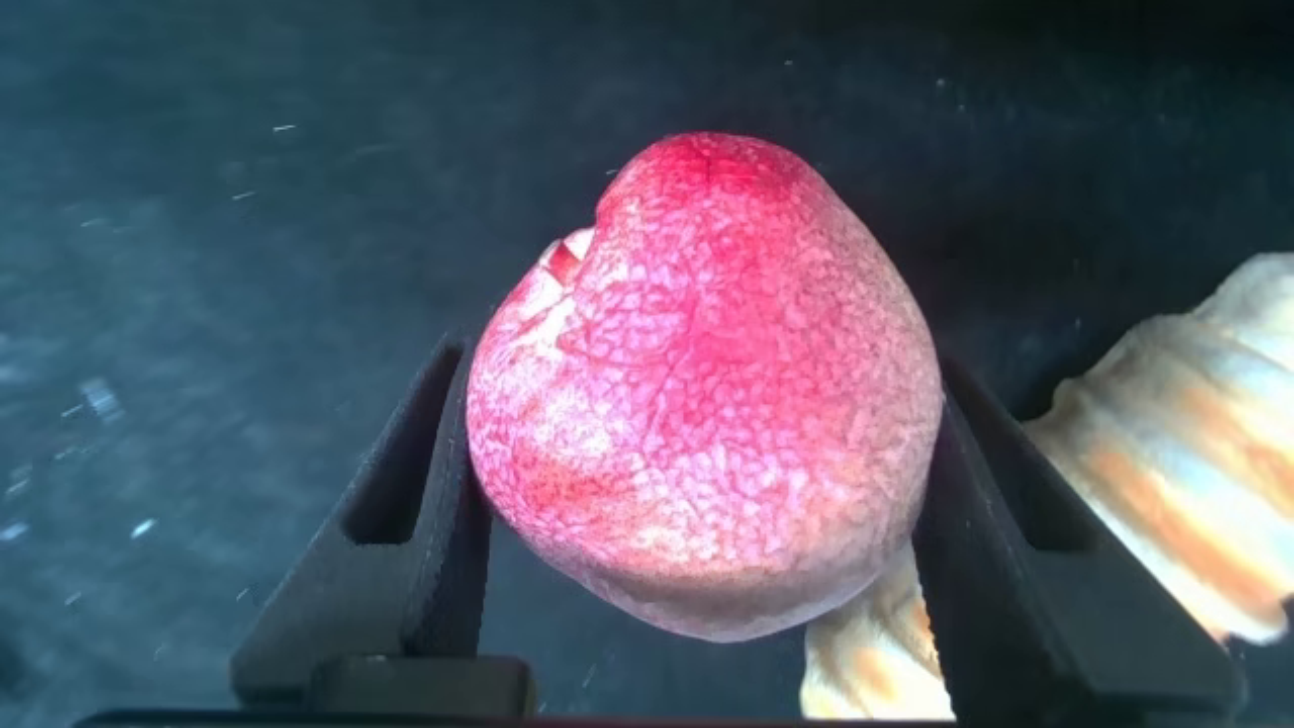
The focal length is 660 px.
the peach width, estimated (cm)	6.4
